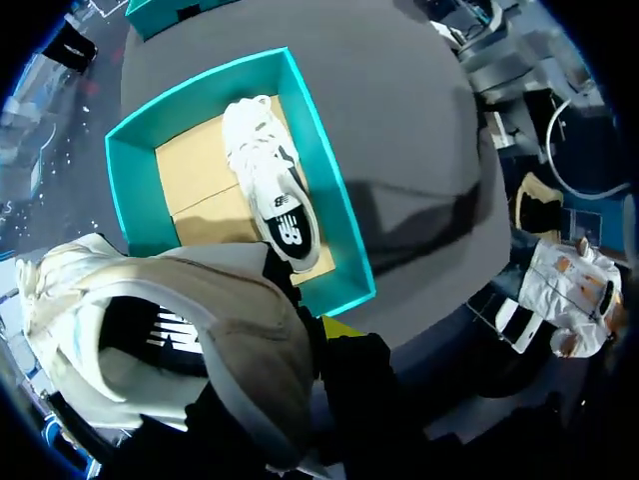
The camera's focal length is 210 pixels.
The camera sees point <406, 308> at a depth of 18 inches.
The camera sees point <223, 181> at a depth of 13 inches.
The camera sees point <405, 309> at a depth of 18 inches.
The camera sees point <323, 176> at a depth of 11 inches.
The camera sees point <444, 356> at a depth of 60 inches.
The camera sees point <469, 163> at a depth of 17 inches.
